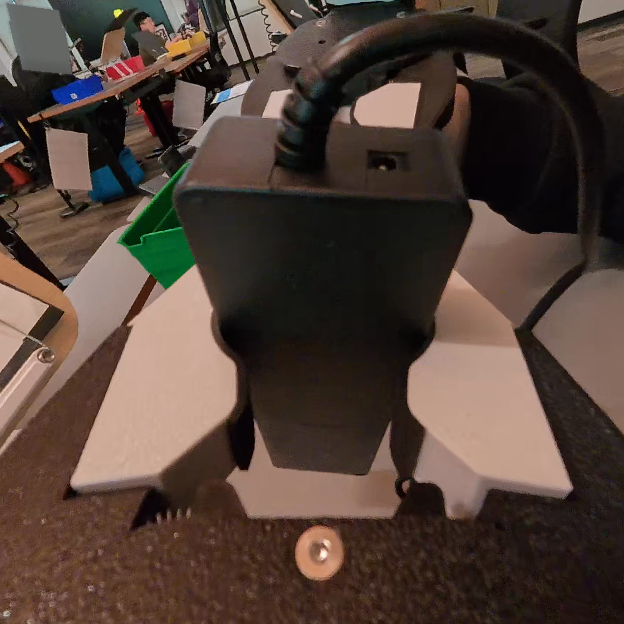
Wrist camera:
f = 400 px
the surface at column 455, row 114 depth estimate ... 8.3 inches.
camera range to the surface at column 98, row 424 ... 2.9 inches.
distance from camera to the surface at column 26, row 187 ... 187.5 inches.
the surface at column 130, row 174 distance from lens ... 131.9 inches.
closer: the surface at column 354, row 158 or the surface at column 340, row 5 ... The surface at column 354, row 158.
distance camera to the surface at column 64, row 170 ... 117.1 inches.
